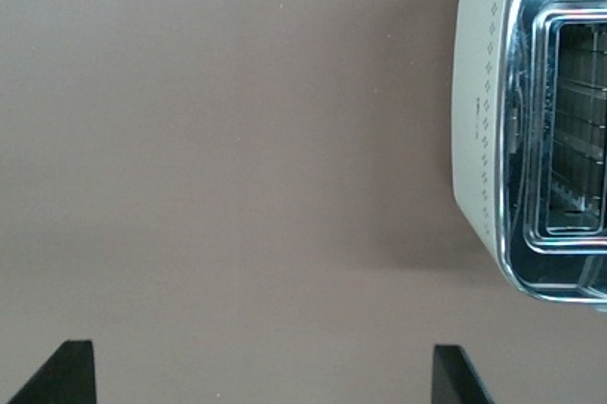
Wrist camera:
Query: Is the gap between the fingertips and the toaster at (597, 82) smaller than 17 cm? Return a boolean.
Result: false
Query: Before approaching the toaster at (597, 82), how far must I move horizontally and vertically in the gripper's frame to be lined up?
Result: right 21.3 cm and up 7.8 cm
